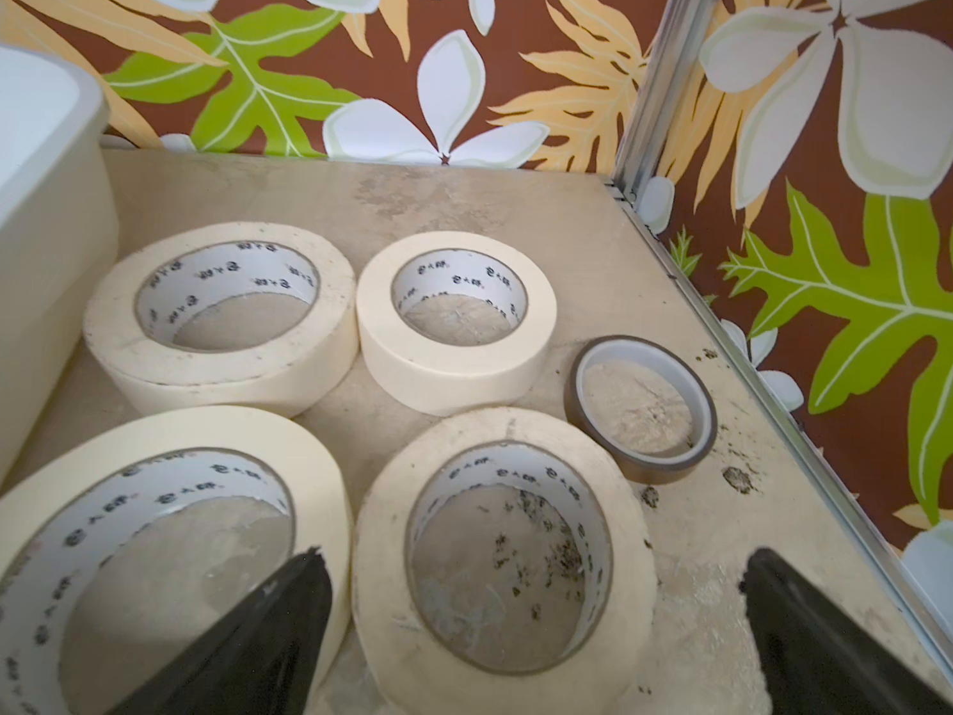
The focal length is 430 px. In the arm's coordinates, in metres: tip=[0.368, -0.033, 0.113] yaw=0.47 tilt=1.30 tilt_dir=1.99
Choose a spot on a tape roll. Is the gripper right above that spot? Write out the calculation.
Tape roll: pixel (219, 262)
Going straight down, the gripper lands at: (494, 661)
Offset right in the picture ≈ -0.170 m
Offset up in the picture ≈ 0.168 m
Picture right, in the arm's axes = (cos(yaw), sin(yaw)) = (cos(0.47), sin(0.47)) = (0.892, 0.453)
Picture up, in the arm's axes = (-sin(yaw), cos(yaw)) = (-0.453, 0.892)
Move = offset right × picture right + offset up × picture up = -0.170 × (0.892, 0.453) + 0.168 × (-0.453, 0.892) = (-0.228, 0.073) m
Target = tip + move = (0.368, -0.033) + (-0.228, 0.073) = (0.140, 0.040) m
Length of the move = √((-0.228)² + 0.073²) = 0.239 m
Lined up (within 0.02 m)? 0.239 ≥ 0.02, so no
